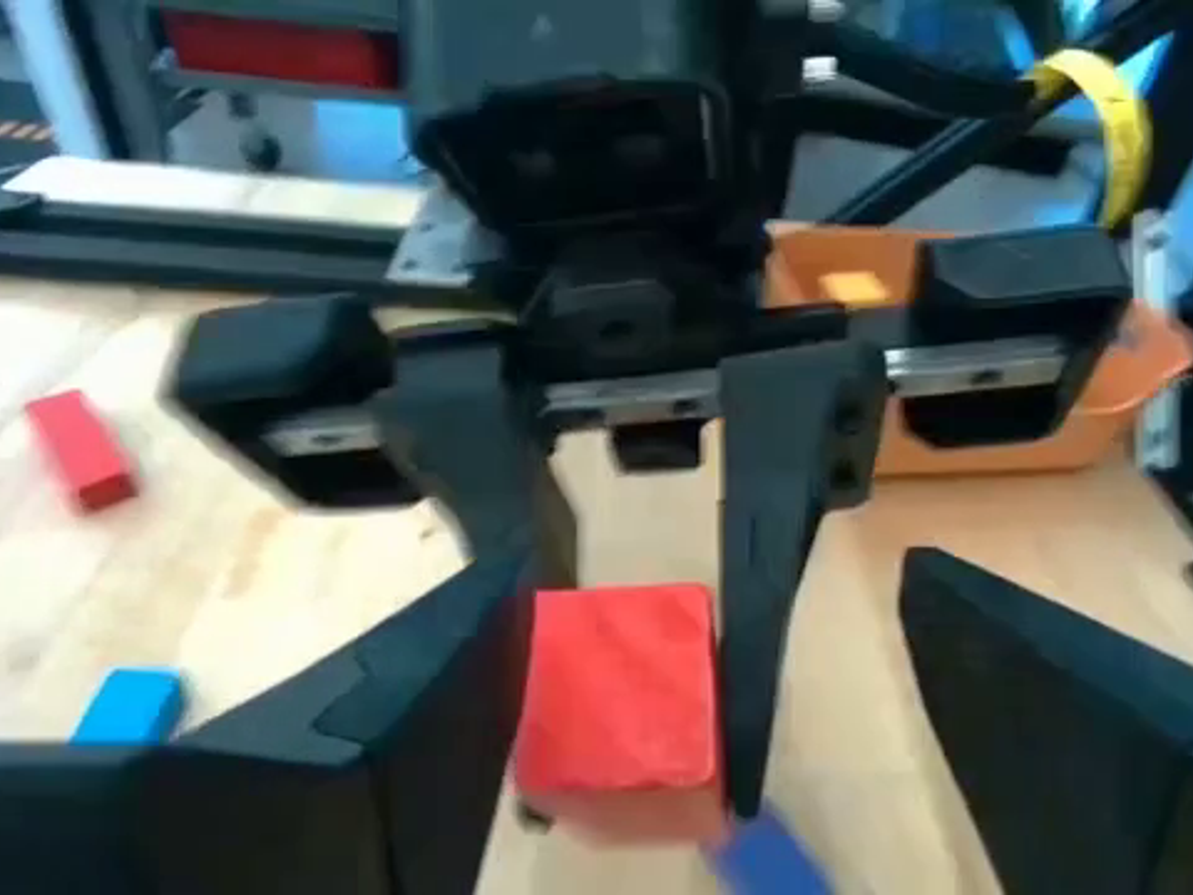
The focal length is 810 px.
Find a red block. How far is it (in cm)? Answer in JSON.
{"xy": [617, 744], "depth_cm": 10.7}
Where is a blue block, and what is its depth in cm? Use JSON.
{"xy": [135, 707], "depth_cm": 27.0}
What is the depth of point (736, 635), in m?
0.13
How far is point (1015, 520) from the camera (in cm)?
41.2
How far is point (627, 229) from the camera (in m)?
0.16
